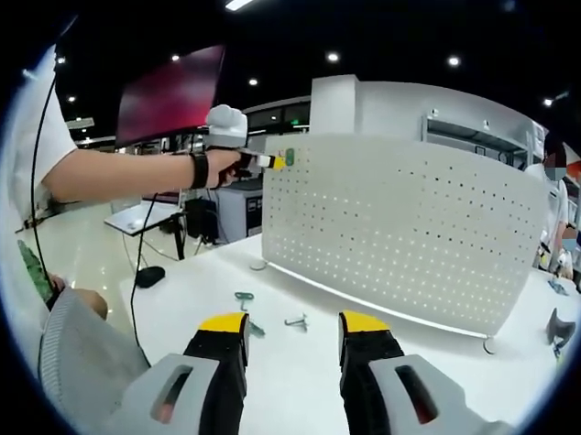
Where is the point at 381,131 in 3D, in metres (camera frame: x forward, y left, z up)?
(2.348, -1.291, 1.240)

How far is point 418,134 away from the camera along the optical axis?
2.041 m

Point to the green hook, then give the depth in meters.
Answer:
[289,158], 0.462 meters

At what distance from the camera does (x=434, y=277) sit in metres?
0.294

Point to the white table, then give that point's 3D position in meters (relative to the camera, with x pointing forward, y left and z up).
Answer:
[301,382], at (0.211, -0.015, -0.246)

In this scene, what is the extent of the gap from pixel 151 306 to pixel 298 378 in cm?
34.4

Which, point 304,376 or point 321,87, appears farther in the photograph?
point 321,87

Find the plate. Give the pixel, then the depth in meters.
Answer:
(401, 226), 0.329 meters

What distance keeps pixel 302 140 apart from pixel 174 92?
548 mm

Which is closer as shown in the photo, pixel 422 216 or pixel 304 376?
pixel 304 376

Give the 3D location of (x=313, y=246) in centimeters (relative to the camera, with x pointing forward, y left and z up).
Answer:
(46.5, -5.7, -7.1)

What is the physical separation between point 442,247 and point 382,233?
0.426 ft

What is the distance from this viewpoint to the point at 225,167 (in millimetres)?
311

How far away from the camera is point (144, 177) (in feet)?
0.687

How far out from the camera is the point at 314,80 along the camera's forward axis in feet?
8.170

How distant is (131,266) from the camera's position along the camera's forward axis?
64.58 inches

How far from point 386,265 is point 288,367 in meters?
0.275

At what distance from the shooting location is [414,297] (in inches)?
12.79

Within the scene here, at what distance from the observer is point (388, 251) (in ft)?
1.162

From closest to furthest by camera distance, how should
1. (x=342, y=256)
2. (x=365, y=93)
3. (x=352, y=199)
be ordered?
(x=352, y=199)
(x=342, y=256)
(x=365, y=93)
